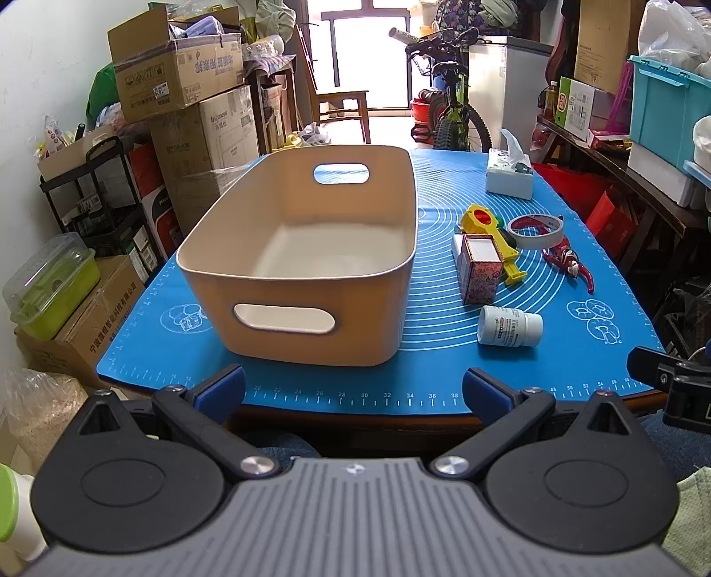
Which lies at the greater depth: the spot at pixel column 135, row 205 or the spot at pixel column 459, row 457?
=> the spot at pixel column 135, row 205
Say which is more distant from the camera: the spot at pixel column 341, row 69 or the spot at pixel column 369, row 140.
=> the spot at pixel column 341, row 69
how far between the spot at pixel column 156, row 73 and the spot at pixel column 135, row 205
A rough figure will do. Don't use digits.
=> fifty-two centimetres
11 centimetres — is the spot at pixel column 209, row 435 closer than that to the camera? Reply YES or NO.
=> YES
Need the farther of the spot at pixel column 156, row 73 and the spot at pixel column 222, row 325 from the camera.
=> the spot at pixel column 156, row 73
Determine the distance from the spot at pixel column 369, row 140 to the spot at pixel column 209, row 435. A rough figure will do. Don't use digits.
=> two hundred thirty-three centimetres
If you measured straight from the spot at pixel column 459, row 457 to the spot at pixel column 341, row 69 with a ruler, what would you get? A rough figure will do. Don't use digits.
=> three hundred fifty-eight centimetres
